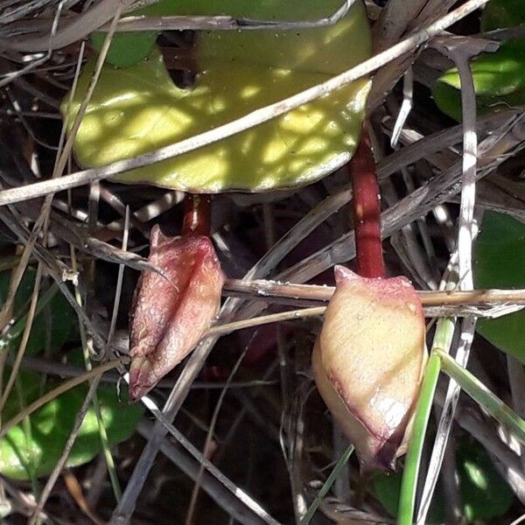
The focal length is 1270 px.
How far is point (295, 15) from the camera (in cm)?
12.6
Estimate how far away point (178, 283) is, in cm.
12.2
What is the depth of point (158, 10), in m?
0.126
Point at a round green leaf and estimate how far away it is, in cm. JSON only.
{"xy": [472, 488], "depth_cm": 15.0}
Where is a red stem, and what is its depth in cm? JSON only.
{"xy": [366, 212], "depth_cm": 12.6}
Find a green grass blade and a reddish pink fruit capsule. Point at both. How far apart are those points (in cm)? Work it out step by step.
Green grass blade: at (327, 486), depth ≈ 12.3 cm
Reddish pink fruit capsule: at (372, 362), depth ≈ 11.1 cm
Offset across the image ≈ 1.3 cm
Depth offset = 12.3 − 11.1 = 1.2 cm
Distance = √(offset across the image² + depth offset²) = √(1.3² + 1.2²) = 1.8 cm
